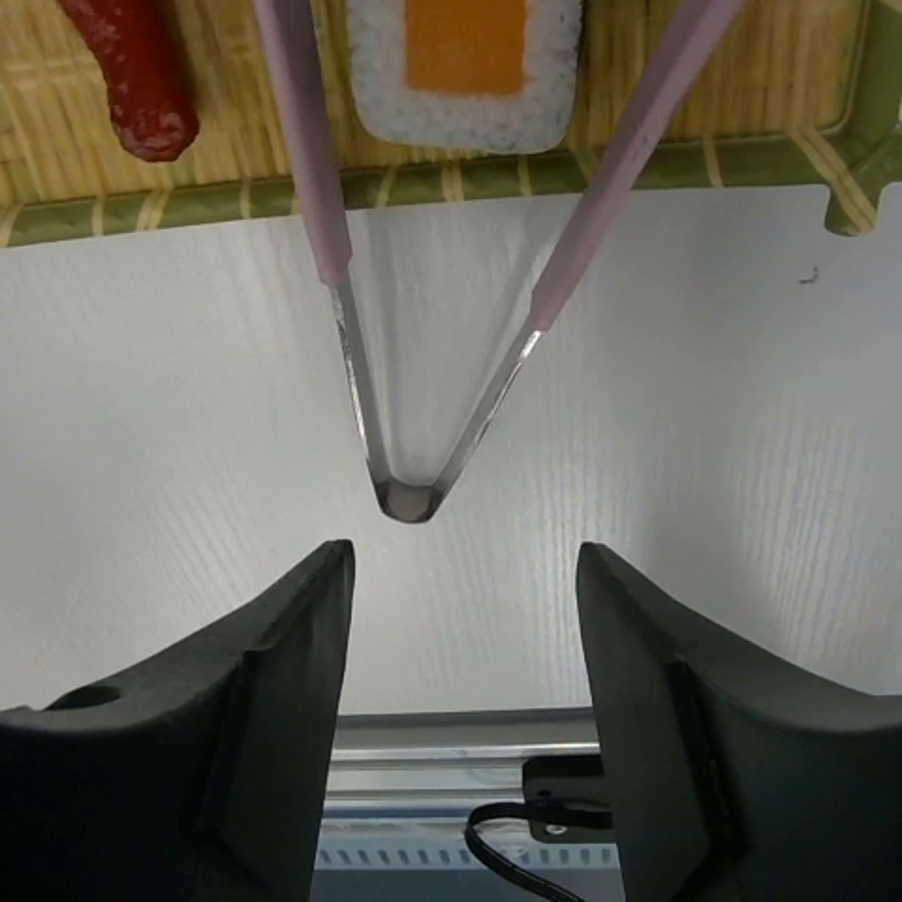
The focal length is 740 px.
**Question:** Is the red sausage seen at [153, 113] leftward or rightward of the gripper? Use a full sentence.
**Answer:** The side of the gripper that the red sausage seen at [153, 113] is on is the left.

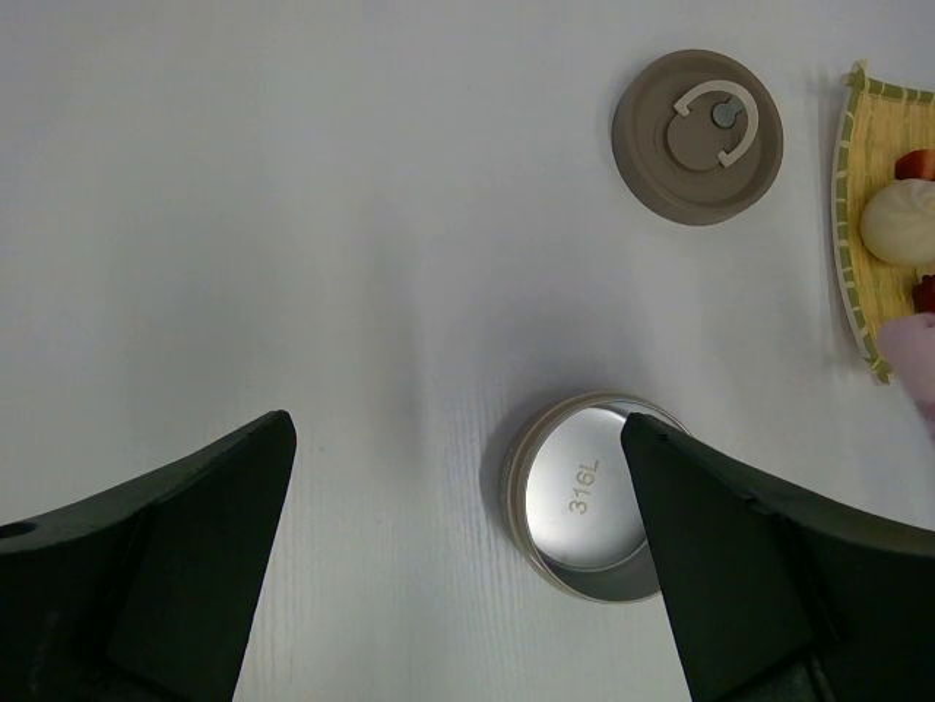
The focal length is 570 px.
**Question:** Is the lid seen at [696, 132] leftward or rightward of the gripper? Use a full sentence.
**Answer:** The side of the gripper that the lid seen at [696, 132] is on is the right.

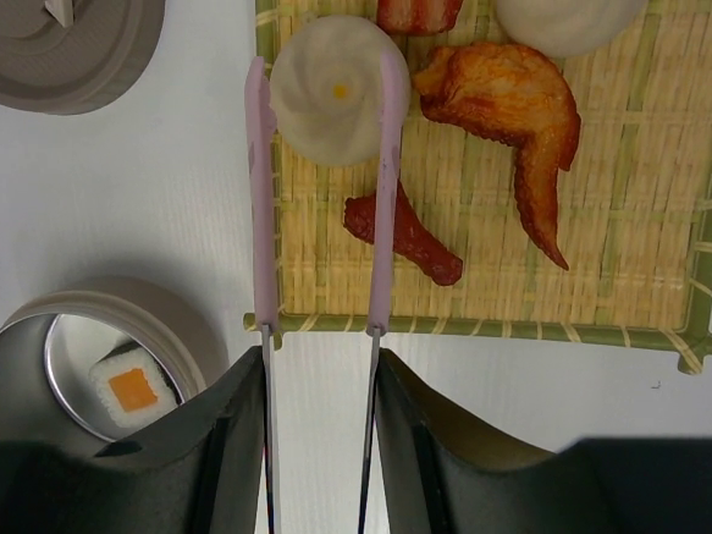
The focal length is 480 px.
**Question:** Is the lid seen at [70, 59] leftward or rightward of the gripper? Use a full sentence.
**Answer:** The side of the gripper that the lid seen at [70, 59] is on is the left.

